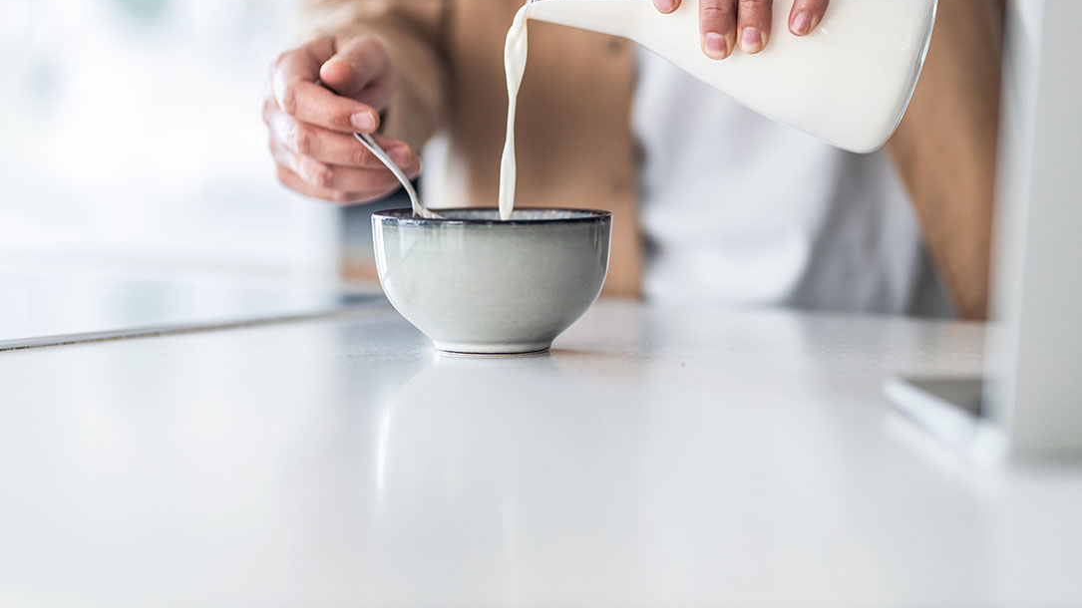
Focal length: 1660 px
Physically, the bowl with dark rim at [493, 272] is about eleven centimetres in length.
